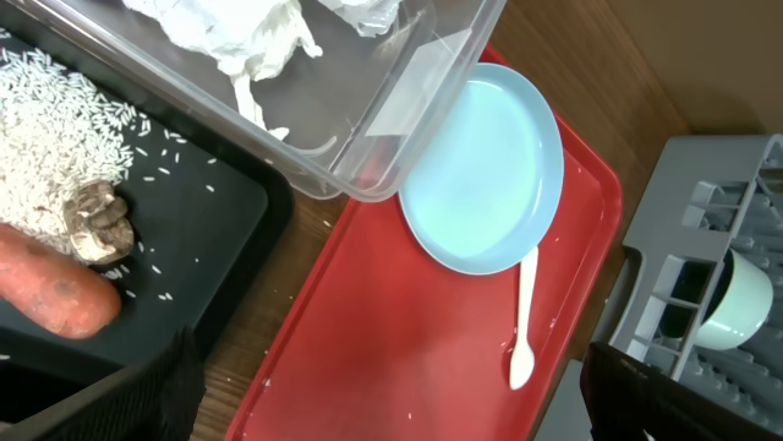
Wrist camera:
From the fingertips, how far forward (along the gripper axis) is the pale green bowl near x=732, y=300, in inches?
It's 9.3 inches.
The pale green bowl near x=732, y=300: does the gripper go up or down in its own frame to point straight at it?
The gripper should go down.
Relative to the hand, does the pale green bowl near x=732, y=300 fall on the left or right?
I'm going with right.
